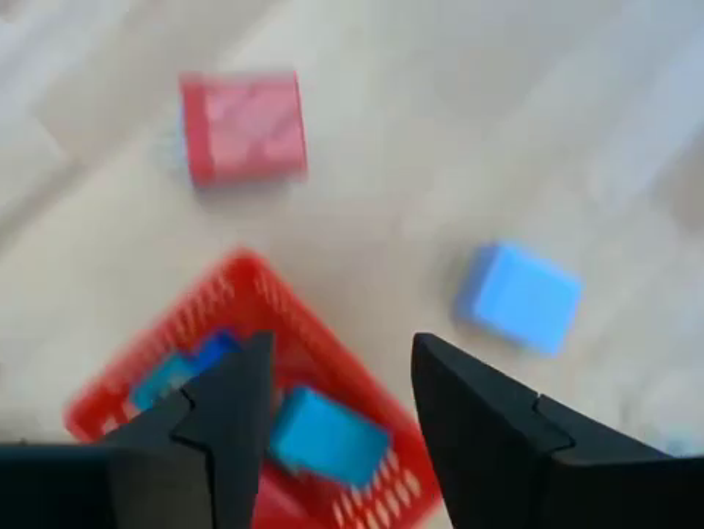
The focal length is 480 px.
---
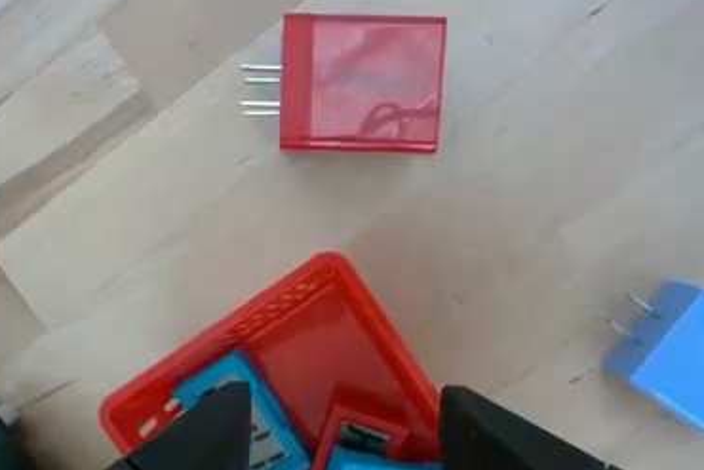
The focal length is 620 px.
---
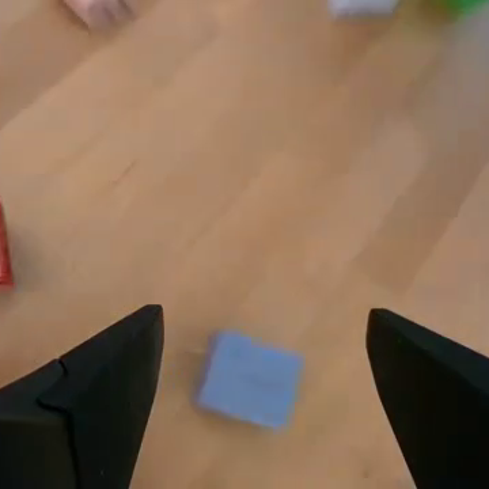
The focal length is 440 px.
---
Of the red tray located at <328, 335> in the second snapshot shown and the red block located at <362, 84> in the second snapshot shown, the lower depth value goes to the red block.
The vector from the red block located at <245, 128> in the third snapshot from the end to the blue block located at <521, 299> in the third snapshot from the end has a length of 7 inches.
